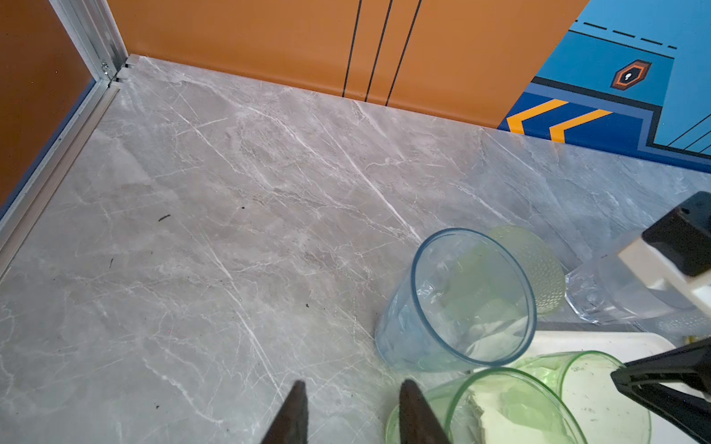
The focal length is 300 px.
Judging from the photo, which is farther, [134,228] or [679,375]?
[134,228]

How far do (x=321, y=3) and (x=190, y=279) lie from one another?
0.346 m

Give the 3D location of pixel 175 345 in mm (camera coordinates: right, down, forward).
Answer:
(-158, 101, 264)

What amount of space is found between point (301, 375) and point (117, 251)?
0.685ft

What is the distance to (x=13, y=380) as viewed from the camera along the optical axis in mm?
231

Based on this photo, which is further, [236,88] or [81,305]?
[236,88]

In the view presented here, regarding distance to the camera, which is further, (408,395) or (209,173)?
(209,173)

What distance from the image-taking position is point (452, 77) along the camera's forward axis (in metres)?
0.465

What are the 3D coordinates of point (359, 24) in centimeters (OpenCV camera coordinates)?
(0.5, -24.7, 40.7)

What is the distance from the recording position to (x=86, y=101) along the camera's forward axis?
40.8 cm

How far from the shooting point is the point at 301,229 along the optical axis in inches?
13.50

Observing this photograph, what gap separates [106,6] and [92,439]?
1.531 ft

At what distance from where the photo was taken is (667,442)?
1.007 feet

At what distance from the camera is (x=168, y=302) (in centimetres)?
28.0

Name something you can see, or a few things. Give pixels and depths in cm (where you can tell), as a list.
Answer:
- white tray [588, 340]: 34.5 cm
- green glass [608, 409]
- grey-blue glass [458, 301]

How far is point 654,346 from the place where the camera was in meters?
0.359

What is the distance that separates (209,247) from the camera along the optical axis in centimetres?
31.2

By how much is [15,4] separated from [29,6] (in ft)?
0.062
